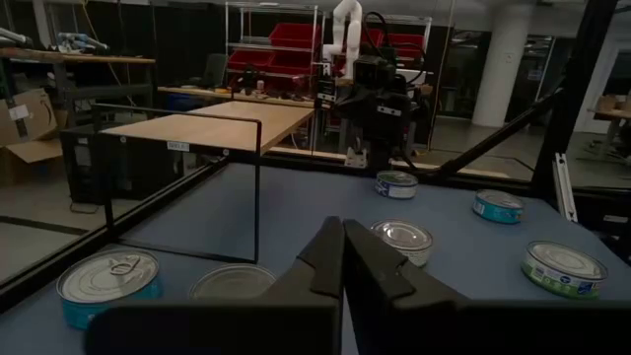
- the spot at (x=276, y=83) camera range: 3.2 m
- lens-to-spot at (x=591, y=171) distance: 3.8 m
- 3D distance between the spot at (x=224, y=239) and the spot at (x=498, y=70): 4.6 m
- depth at the spot at (x=108, y=31): 3.8 m
- less depth (the spot at (x=123, y=157) vs the spot at (x=498, y=70)): The spot at (x=123, y=157)
- estimated depth of the spot at (x=224, y=239): 0.4 m
- depth to the spot at (x=535, y=250): 0.4 m
- point-to-point distance the spot at (x=535, y=250)–the spot at (x=108, y=31): 4.8 m
